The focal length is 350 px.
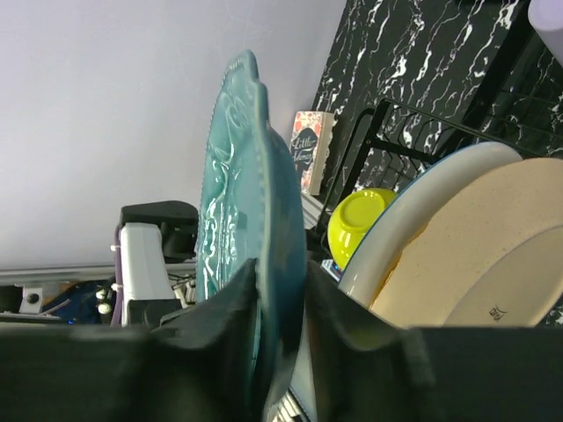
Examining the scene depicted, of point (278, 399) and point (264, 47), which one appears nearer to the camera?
point (278, 399)

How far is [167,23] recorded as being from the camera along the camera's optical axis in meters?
0.670

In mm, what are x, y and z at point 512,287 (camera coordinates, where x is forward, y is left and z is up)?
(220, -147, -47)

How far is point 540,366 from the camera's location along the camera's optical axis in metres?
0.031

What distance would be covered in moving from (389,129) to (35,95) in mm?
672

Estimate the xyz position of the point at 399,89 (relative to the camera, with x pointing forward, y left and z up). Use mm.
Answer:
(665, -223, 244)

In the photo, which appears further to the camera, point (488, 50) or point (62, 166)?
point (62, 166)

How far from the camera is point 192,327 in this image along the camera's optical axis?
0.072m

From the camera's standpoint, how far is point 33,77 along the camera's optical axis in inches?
24.25

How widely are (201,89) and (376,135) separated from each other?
49.6 cm

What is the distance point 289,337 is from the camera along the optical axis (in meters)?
0.109

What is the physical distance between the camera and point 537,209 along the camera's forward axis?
0.192 m

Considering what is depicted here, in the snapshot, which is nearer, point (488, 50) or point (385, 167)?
point (488, 50)

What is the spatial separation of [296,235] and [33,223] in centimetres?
82.2

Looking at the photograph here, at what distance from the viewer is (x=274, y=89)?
840mm

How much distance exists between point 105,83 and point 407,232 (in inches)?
27.22

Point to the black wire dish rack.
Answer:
(361, 159)

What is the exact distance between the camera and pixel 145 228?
1.672 ft
